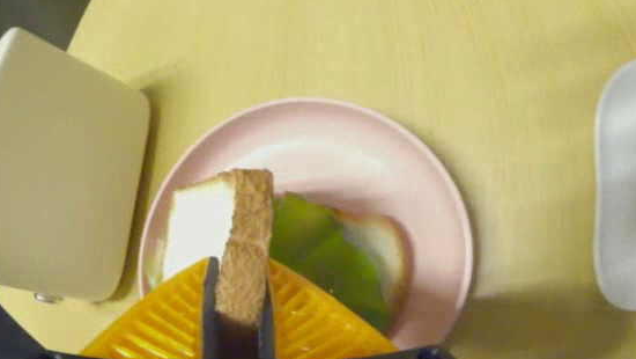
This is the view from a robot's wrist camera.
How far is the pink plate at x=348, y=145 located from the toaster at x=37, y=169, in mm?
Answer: 213 mm
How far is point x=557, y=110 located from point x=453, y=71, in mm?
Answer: 72 mm
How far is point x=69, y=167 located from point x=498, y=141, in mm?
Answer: 286 mm
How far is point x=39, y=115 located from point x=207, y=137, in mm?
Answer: 128 mm
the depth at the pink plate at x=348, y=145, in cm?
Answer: 22.0 cm
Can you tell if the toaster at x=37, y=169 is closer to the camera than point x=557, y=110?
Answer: nope
